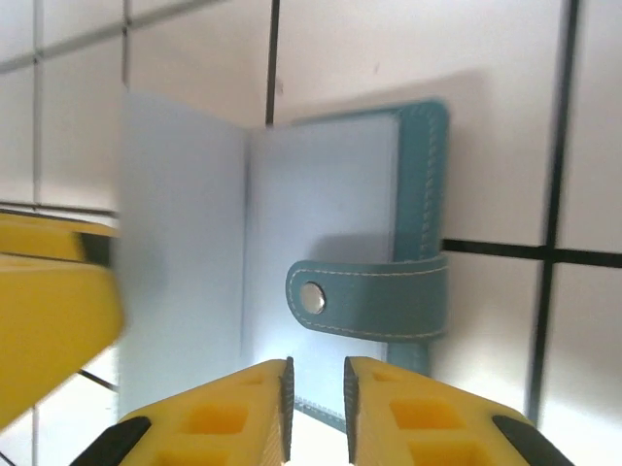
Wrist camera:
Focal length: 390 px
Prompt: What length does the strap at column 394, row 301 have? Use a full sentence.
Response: Based on the photo, the length of the strap at column 394, row 301 is estimated at 0.047 m.

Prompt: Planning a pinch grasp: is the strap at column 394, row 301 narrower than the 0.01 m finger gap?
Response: No

